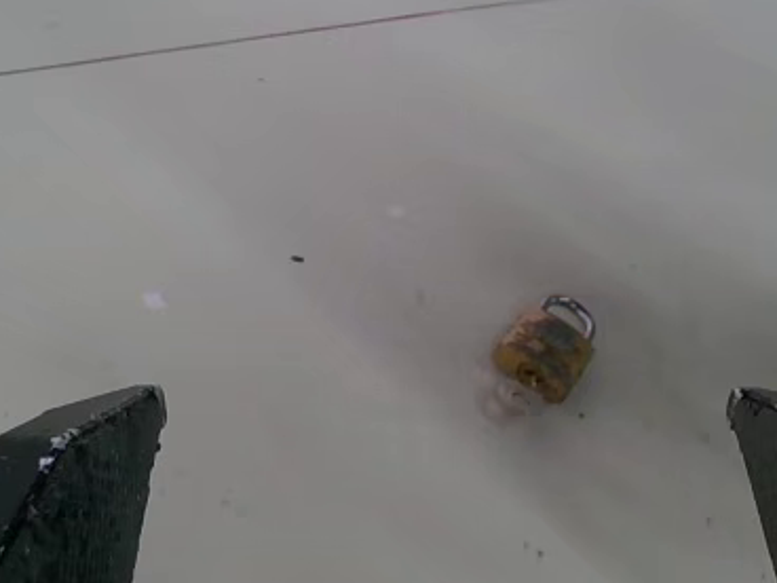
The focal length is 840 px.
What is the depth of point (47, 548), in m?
0.069
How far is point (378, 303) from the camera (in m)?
0.231
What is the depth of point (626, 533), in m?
0.203
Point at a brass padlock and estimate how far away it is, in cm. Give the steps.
Location: (543, 349)
Opposite edges: (516, 321), (586, 368)
Size in pixels = sqrt((586 - 516)**2 + (368 - 321)**2) = 84 px
Real size ~ 2.3 cm
Distance from the camera = focal length * real size / size in pixels = 840 * 2.3 / 84 = 23.0 cm
